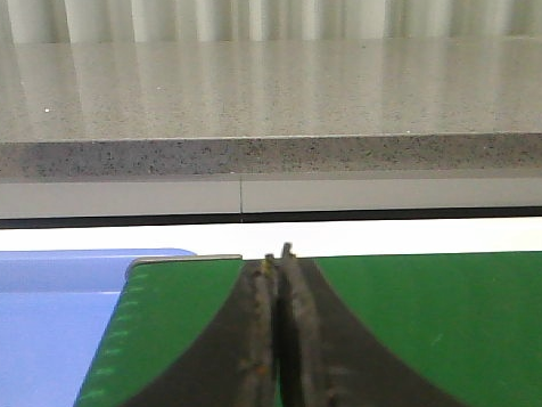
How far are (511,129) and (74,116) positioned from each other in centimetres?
46.4

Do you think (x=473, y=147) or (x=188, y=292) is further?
(x=473, y=147)

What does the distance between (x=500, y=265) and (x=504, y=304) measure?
0.043 m

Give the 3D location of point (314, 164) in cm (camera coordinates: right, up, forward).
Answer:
(4.4, 3.9, 56.2)

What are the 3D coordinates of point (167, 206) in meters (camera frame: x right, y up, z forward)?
(-0.109, -0.003, 0.591)

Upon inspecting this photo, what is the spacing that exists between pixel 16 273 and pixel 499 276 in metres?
0.374

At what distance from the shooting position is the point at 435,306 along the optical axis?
34.0 centimetres

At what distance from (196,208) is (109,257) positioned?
0.139 meters

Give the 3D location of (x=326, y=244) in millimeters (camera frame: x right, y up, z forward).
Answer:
(53, -39, 540)

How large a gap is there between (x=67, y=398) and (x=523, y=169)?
0.458 m

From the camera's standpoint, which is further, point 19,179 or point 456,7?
point 456,7

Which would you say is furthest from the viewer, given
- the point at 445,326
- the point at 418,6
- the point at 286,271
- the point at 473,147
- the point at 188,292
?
the point at 418,6

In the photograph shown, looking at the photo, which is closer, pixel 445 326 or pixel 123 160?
pixel 445 326

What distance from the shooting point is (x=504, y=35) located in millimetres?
1028

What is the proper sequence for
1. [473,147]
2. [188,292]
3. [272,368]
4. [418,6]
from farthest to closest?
[418,6]
[473,147]
[188,292]
[272,368]

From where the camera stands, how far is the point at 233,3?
104.8cm

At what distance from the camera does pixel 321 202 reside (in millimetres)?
586

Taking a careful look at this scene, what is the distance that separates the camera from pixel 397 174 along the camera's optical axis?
0.567m

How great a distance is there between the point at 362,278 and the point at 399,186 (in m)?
0.229

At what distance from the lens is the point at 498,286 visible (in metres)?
0.355

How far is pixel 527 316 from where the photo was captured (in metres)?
0.328

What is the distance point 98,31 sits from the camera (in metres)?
1.055

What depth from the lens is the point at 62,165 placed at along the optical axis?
1.839ft
